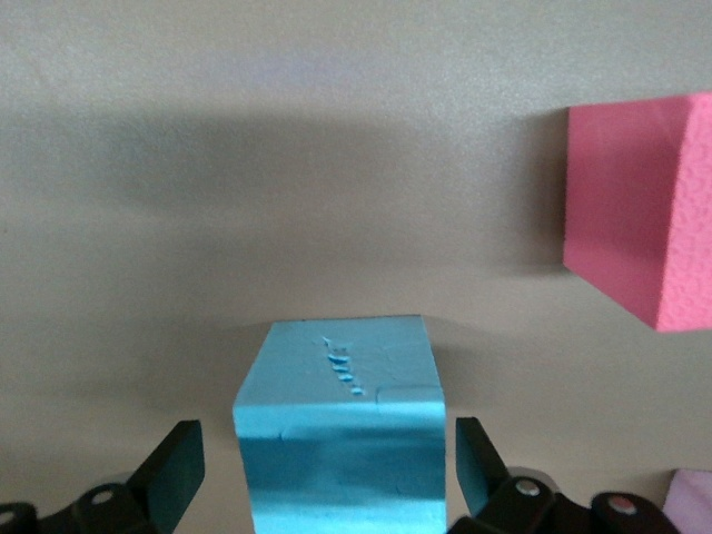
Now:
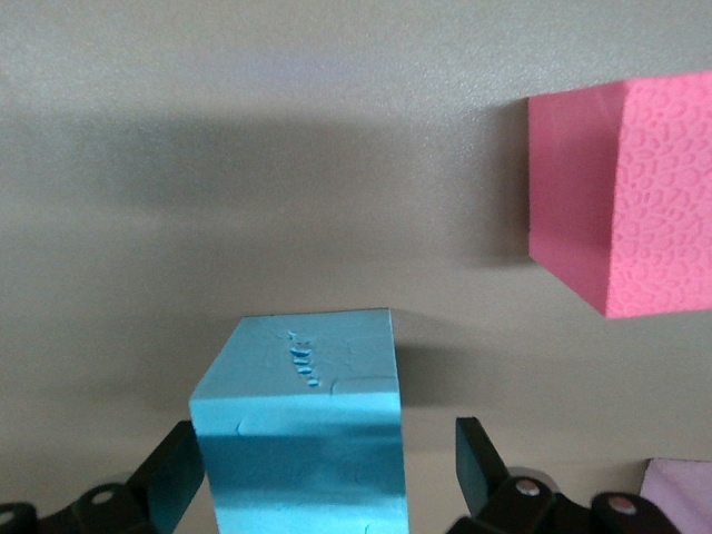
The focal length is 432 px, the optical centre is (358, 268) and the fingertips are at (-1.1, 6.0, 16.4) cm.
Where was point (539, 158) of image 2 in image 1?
[579, 168]
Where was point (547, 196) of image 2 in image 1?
[588, 206]
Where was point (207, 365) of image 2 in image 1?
[244, 371]
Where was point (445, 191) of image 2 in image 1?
[482, 199]
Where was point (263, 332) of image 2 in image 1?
[296, 337]
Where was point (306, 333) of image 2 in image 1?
[341, 339]
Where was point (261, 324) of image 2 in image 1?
[294, 329]
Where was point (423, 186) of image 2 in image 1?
[460, 193]
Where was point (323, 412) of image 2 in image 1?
[368, 420]
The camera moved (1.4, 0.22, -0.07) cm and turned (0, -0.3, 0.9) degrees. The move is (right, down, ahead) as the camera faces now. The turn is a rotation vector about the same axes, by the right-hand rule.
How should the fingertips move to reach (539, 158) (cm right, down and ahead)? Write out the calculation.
Same point in image 1: (579, 168)
Lens distortion: small
With the camera's turn undone = (579, 168) rotated by (0, 0.3, -0.9) degrees = (580, 164)
Shift in x = 580 − 539 = 41 px
Pixels from centre = 580 − 358 = 222 px
Depth = (focal length × move right − pixels from centre × move ahead) ÷ shift = (432 × 1.4 − 222 × (-0.07)) ÷ 41 = (604.8 − (-15.54)) ÷ 41 = 620.34 ÷ 41 = 15.1 cm
Right of the camera = (x − centre x) × depth ÷ focal length = (539 − 358) × 15.1 ÷ 432 = 6.3 cm
Down from the camera = (y − centre y) × depth ÷ focal length = (158 − 268) × 15.1 ÷ 432 = -3.8 cm
From the fingertips = (right, down, depth) − fingertips = (6.3, -3.8, 15.1) − (-1.1, 6.0, 16.4) = (7.4, -9.8, -1.3) cm
Would closing now pinch that exact spot? no
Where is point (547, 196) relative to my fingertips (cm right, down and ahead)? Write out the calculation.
Same point in image 1: (588, 206)
Lens distortion: small
With the camera's turn undone = (588, 206) rotated by (0, 0.3, -0.9) degrees = (590, 202)
Shift in x = 590 − 547 = 43 px
Pixels from centre = 590 − 358 = 232 px
Depth = (focal length × move right − pixels from centre × move ahead) ÷ shift = (432 × 1.4 − 232 × (-0.07)) ÷ 43 = (604.8 − (-16.24)) ÷ 43 = 621.04 ÷ 43 = 14.4 cm
Right of the camera = (x − centre x) × depth ÷ focal length = (547 − 358) × 14.4 ÷ 432 = 6.3 cm
Down from the camera = (y − centre y) × depth ÷ focal length = (196 − 268) × 14.4 ÷ 432 = -2.4 cm
From the fingertips = (right, down, depth) − fingertips = (6.3, -2.4, 14.4) − (-1.1, 6.0, 16.4) = (7.4, -8.4, -2.0) cm
Would closing now pinch that exact spot? no
